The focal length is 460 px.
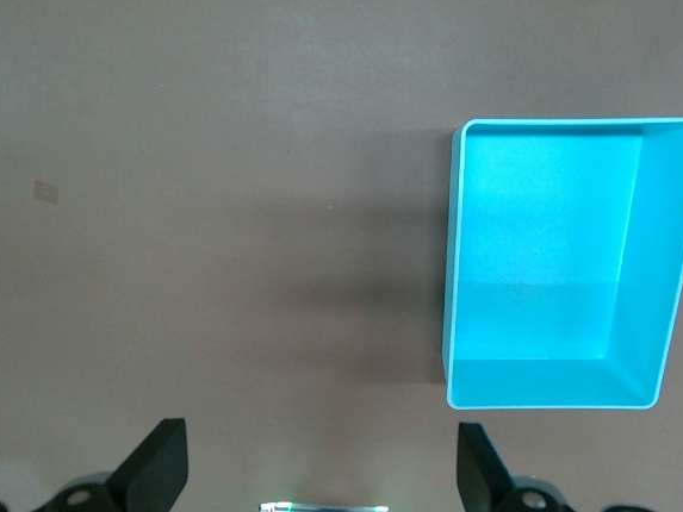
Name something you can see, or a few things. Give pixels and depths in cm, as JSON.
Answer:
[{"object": "bin", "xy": [664, 253], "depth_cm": 48.6}]

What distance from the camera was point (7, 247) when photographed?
60.6cm

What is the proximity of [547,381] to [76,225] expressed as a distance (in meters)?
0.624

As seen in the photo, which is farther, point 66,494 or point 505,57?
point 505,57

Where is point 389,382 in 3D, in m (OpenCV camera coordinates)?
(0.066, 0.176, 0.632)

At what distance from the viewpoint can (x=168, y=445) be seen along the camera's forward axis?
0.448 feet

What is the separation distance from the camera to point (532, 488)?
107 millimetres

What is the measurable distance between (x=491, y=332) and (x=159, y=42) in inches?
21.03

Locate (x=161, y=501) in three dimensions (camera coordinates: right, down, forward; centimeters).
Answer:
(-5.2, 7.1, 13.2)

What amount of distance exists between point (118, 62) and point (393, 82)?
1.031ft

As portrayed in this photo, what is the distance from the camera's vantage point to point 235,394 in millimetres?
650

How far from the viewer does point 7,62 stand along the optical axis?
54.2cm

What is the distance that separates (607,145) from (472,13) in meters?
0.217

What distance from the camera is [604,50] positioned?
1.644 ft

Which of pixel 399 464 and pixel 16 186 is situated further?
pixel 399 464

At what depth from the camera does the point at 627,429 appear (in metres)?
0.633

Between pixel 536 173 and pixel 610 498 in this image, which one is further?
pixel 610 498

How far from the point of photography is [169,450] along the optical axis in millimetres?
137
